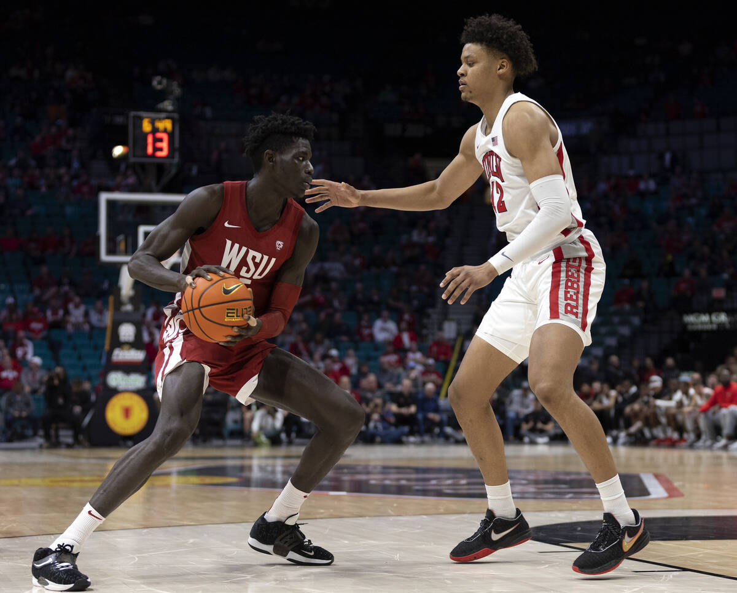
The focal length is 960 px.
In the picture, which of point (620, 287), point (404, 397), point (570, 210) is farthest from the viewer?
point (620, 287)

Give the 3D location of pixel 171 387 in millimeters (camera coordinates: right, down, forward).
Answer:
(-824, 379, 4008)

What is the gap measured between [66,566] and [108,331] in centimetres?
984

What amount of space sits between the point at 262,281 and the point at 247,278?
0.31 feet

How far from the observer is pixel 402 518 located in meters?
5.68

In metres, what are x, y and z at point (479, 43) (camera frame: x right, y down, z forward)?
(0.50, -1.14, 4.33)

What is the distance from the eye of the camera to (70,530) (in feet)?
12.1

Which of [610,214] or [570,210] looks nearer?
[570,210]

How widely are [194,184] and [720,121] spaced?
12.4 metres

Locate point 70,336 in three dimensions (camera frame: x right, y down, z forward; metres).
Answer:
(-5.23, 0.70, 16.89)

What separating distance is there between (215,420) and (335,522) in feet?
31.9

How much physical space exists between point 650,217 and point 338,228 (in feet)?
23.5

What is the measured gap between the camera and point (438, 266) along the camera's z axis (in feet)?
72.3

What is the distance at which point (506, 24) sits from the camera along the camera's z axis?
4344 mm

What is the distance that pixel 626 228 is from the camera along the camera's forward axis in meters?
21.8

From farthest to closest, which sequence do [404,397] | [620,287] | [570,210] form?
[620,287], [404,397], [570,210]

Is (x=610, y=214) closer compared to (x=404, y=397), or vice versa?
(x=404, y=397)

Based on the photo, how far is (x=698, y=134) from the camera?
75.6 ft

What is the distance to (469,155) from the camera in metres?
4.70

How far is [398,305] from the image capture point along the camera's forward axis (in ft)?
65.0

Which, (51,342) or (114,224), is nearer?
(114,224)

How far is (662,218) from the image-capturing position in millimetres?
21594

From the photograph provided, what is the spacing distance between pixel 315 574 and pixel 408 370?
13579 millimetres
